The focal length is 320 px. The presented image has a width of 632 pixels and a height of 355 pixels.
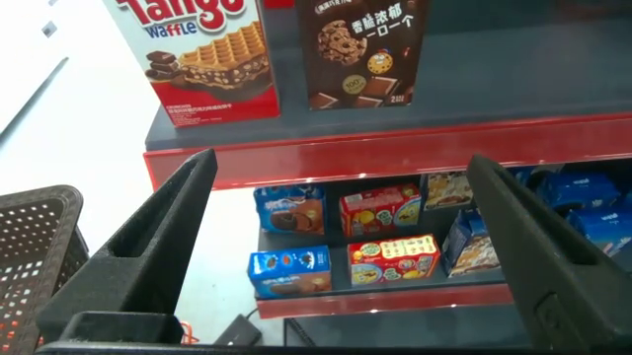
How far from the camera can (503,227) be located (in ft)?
0.332

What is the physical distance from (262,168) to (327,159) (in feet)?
0.194

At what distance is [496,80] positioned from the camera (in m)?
0.302

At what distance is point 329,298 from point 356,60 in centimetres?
46.7

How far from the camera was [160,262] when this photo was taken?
0.275 feet

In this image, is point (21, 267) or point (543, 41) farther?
point (21, 267)

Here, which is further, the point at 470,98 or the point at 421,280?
the point at 421,280

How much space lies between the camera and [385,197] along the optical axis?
620 millimetres

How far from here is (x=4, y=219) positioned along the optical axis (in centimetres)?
37.7

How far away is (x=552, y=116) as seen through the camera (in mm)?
270

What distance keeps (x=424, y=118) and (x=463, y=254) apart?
36.0cm

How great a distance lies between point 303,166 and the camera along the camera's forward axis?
28.6cm

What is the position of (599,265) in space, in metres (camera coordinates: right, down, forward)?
(0.068, 0.020, 0.077)

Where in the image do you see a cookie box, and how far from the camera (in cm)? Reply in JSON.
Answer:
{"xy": [365, 49], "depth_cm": 23.5}

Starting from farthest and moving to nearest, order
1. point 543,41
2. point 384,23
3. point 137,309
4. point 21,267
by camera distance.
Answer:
1. point 21,267
2. point 543,41
3. point 384,23
4. point 137,309

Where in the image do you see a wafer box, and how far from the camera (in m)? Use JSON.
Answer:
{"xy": [197, 49], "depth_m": 0.228}

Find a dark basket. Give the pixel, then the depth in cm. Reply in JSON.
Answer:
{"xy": [29, 257], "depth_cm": 40.9}

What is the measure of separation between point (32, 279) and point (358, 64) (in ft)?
1.524

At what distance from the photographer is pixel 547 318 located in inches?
3.19

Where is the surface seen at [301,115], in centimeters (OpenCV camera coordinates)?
(-1.4, -5.9, 29.0)
